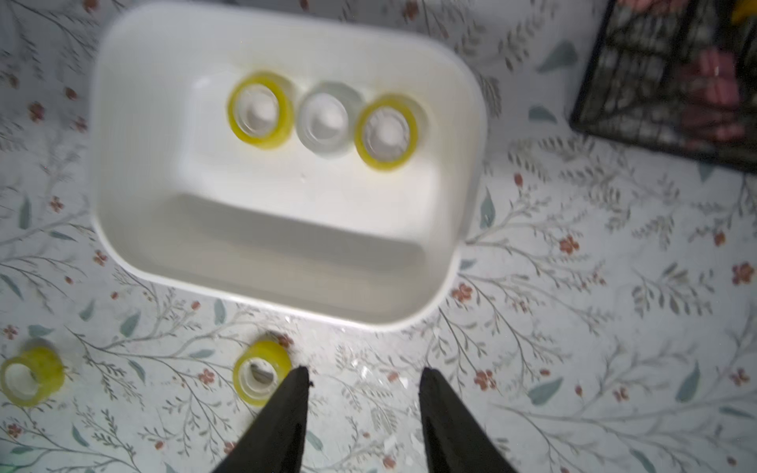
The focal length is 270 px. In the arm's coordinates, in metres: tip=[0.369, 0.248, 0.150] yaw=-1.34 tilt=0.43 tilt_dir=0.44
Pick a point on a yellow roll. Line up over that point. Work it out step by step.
Yellow roll: pixel (266, 357)
Going straight down, the gripper lands at: (385, 287)
Error right in the picture ≈ -0.106 m
Error up in the picture ≈ -0.060 m
Picture right, in the arm's axes = (cos(yaw), sin(yaw)) = (cos(-1.34), sin(-1.34)) = (0.229, -0.973)
Picture up, in the arm's axes = (-sin(yaw), cos(yaw)) = (0.973, 0.229)
Move = error right * picture right + error up * picture up = -0.106 * (0.229, -0.973) + (-0.060) * (0.973, 0.229) = (-0.083, 0.089) m
New position = tip + move = (0.369, 0.248) + (-0.083, 0.089) = (0.286, 0.337) m
Distance to move = sqrt((-0.083)^2 + 0.089^2) = 0.122 m
Already lined up (within 0.02 m)? 0.122 >= 0.02, so no
